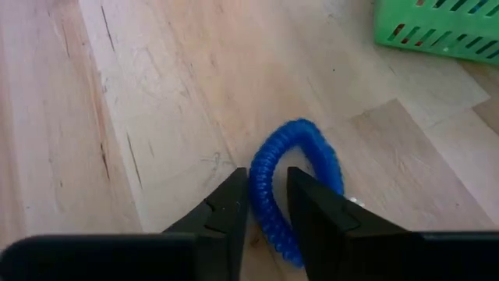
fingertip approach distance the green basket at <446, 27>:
3 cm.
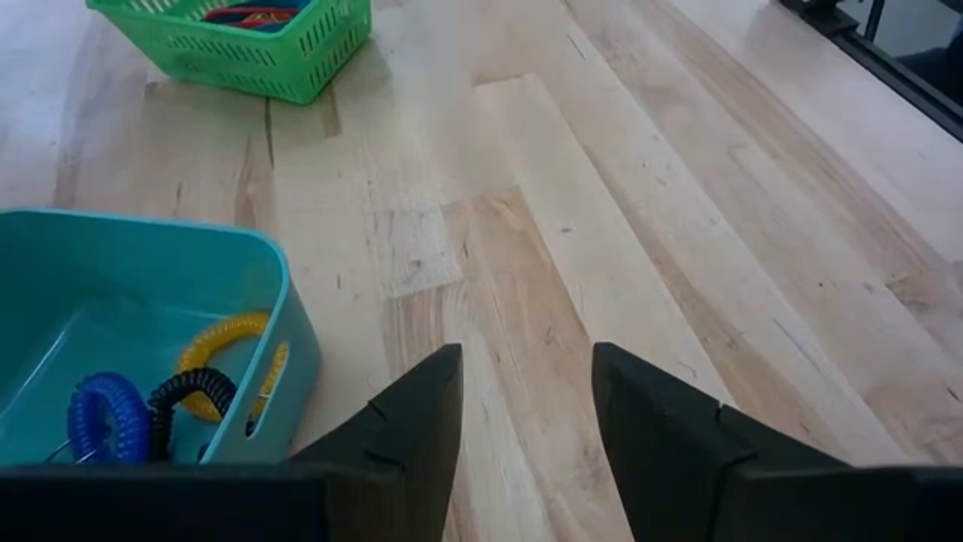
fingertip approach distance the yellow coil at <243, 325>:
10 cm.
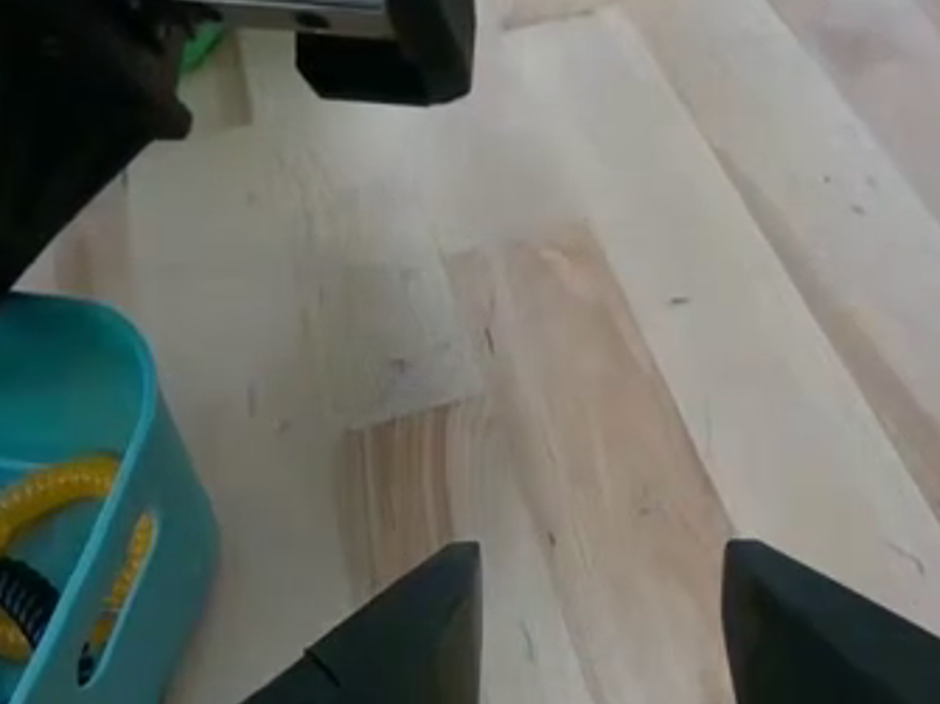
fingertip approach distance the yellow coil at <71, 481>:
10 cm.
